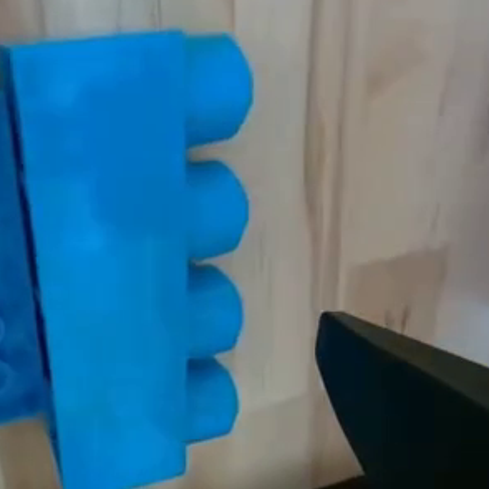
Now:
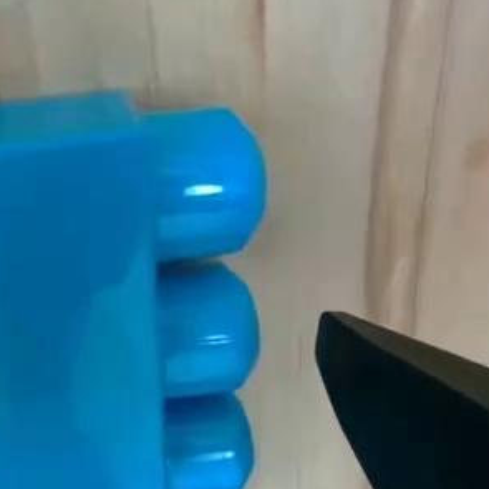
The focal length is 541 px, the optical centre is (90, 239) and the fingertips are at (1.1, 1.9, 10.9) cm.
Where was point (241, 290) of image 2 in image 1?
[231, 179]
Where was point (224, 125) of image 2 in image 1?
[220, 44]
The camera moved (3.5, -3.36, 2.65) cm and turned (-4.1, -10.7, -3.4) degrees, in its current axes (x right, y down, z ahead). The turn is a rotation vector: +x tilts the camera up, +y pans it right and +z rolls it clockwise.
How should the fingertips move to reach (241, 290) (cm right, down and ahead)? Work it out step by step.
Same point in image 1: (231, 179)
Lens distortion: small
Without the rotation = (231, 179) rotated by (4.1, 10.7, 3.4) degrees = (353, 146)
Shift in y = 146 - 290 = -144 px
Pixels from centre = 146 - 239 = -93 px
Depth = (focal length * move down - pixels from centre * move ahead) / shift = (541 * (-3.36) - (-93) * 2.65) / (-144) = (-1817.76 - (-246.45)) / (-144) = -1571.31 / (-144) = 10.9 cm
Right of the camera = (x - centre x) * depth / focal length = (241 - 90) * 10.9 / 541 = 3.0 cm
Down from the camera = (y - centre y) * depth / focal length = (290 - 239) * 10.9 / 541 = 1.0 cm
Offset = (right, down, depth) - fingertips = (3.0, 1.0, 10.9) - (1.1, 1.9, 10.9) = (1.9, -0.9, 0.0) cm
Between the fingers? yes
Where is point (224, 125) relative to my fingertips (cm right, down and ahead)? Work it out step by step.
Same point in image 1: (220, 44)
Lens distortion: small
Without the rotation = (220, 44) rotated by (4.1, 10.7, 3.4) degrees = (353, -4)
Shift in x = 353 - 224 = 129 px
Pixels from centre = 353 - 90 = 263 px
Depth = (focal length * move right - pixels from centre * move ahead) / shift = (541 * 3.5 - 263 * 2.65) / 129 = (1893.5 - 696.95) / 129 = 1196.55 / 129 = 9.3 cm
Right of the camera = (x - centre x) * depth / focal length = (224 - 90) * 9.3 / 541 = 2.3 cm
Down from the camera = (y - centre y) * depth / focal length = (125 - 239) * 9.3 / 541 = -2.0 cm
Offset = (right, down, depth) - fingertips = (2.3, -2.0, 9.3) - (1.1, 1.9, 10.9) = (1.2, -3.9, -1.6) cm
Between the fingers? no
